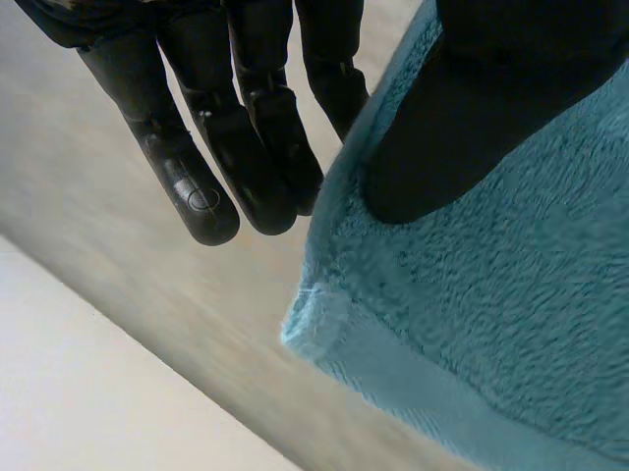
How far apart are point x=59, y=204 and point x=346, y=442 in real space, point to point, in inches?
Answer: 23.4
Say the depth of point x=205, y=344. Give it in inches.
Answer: 23.2
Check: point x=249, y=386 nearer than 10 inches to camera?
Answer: no
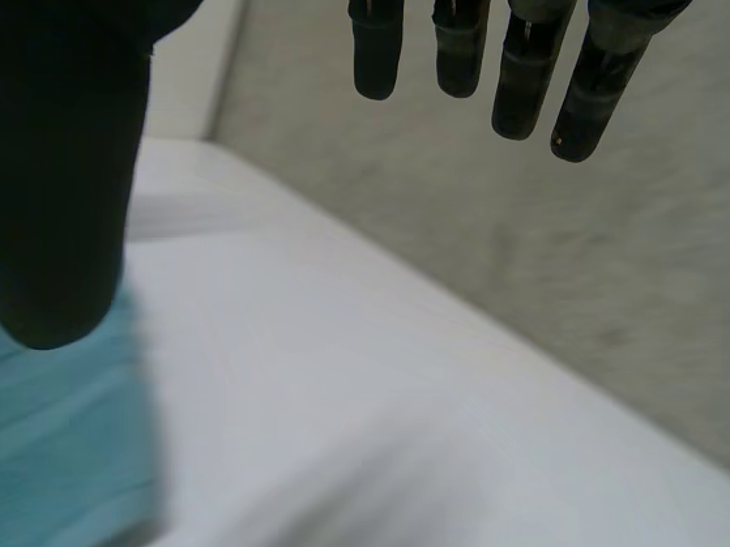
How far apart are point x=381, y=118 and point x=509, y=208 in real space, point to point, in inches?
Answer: 9.1
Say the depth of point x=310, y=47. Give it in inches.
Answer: 31.6
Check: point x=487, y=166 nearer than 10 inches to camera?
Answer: no
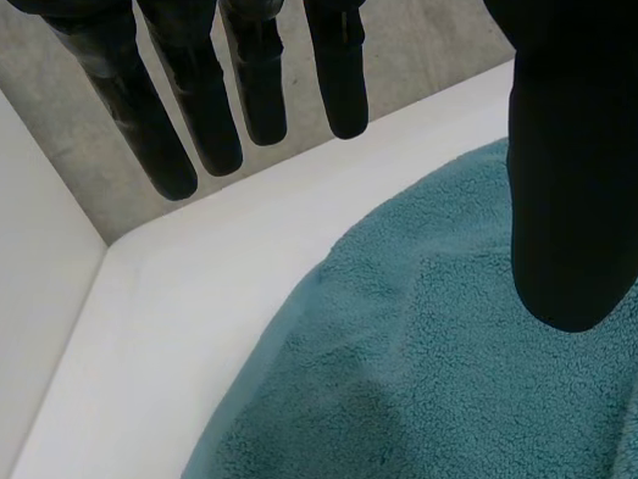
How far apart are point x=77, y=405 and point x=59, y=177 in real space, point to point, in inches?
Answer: 15.4
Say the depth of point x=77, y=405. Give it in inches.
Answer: 14.8
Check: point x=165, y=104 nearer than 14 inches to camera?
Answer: no
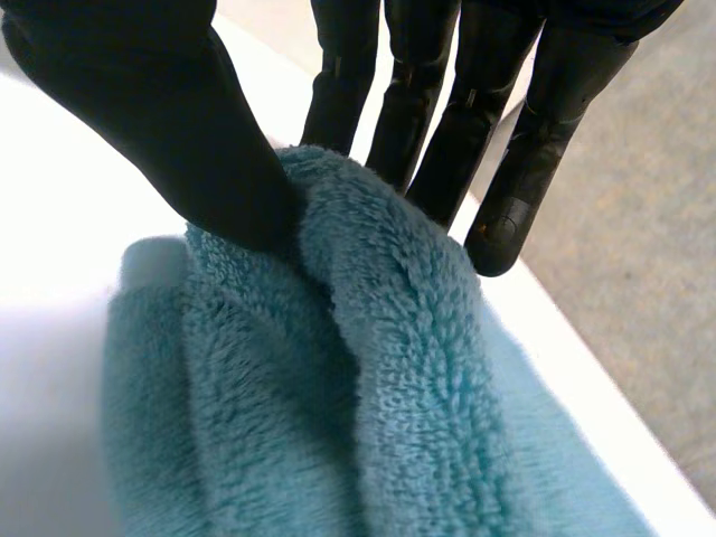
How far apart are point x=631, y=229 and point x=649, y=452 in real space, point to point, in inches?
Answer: 11.4
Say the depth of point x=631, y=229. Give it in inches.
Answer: 23.6
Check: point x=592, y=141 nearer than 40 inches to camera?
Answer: yes
